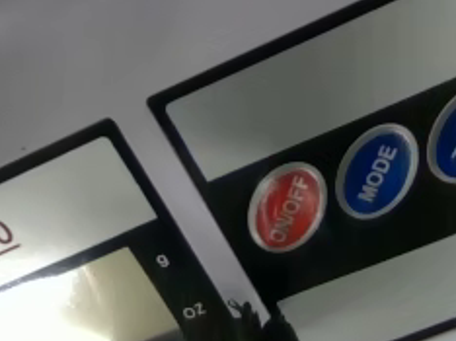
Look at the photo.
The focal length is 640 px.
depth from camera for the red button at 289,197 9.4 cm
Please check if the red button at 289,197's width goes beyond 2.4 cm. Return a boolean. false
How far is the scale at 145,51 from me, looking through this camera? 8.5 cm
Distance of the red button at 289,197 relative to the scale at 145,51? 3.0 cm
